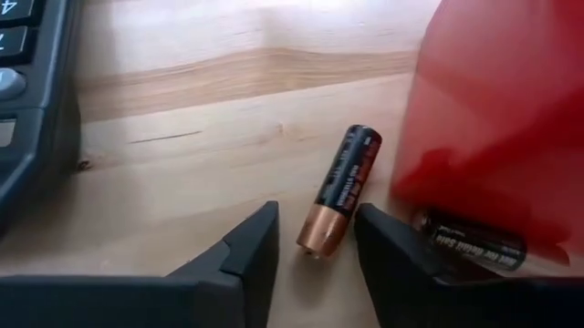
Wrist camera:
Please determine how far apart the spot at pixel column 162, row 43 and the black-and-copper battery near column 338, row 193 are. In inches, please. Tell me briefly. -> Looks like 3.7 in.
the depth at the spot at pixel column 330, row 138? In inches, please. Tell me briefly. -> Depth: 4.4 in.
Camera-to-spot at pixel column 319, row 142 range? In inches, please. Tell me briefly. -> I'd estimate 4.4 in.
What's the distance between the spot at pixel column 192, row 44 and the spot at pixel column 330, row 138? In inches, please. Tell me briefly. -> 2.7 in or so.
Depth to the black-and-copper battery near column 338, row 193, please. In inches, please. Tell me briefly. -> Looks like 3.6 in.
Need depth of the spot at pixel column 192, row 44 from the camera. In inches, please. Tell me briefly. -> 4.7 in or so.
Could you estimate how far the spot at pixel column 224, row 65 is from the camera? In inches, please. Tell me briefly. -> I'd say 4.6 in.
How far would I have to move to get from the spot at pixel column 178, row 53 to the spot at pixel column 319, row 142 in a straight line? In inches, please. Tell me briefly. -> 2.7 in or so.
